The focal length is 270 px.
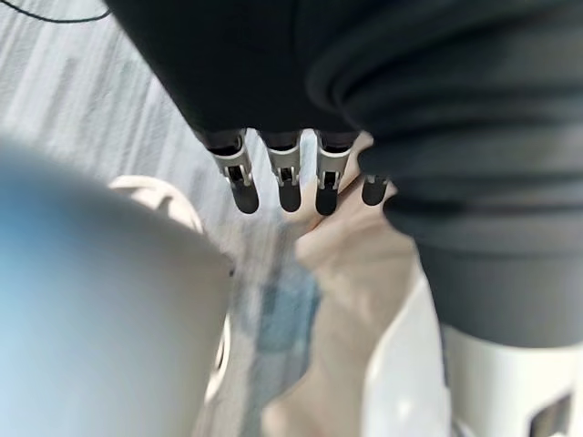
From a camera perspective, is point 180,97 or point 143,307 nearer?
point 180,97

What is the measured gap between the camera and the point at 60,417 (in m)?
0.089

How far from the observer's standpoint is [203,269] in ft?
0.461

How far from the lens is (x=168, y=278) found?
4.84 inches

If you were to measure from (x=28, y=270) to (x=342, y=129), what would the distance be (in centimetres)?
11.3

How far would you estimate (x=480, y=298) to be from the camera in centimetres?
6.2

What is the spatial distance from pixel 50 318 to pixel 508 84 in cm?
13.6

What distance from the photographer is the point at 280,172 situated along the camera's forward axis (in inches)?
6.26

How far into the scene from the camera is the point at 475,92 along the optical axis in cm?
4.6

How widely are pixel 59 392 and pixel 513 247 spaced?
135mm

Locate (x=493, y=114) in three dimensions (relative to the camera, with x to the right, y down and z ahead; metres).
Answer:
(0.033, -0.019, 0.047)

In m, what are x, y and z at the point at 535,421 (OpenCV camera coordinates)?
(0.059, 0.048, 0.068)

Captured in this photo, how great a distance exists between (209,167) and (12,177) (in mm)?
514

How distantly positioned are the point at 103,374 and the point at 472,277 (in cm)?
12.2

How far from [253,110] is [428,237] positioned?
0.199ft

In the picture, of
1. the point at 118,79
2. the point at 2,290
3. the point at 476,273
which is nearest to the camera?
the point at 476,273

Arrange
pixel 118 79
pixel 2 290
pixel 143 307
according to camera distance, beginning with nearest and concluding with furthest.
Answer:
pixel 2 290 < pixel 143 307 < pixel 118 79

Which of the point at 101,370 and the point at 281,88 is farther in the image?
the point at 101,370

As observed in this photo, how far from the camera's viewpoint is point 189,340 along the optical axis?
0.426ft

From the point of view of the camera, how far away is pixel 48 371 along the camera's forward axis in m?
0.088

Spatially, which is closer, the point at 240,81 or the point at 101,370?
the point at 240,81

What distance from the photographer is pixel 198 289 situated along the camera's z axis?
136mm

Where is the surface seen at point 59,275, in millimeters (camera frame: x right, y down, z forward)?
(-82, 17, 95)
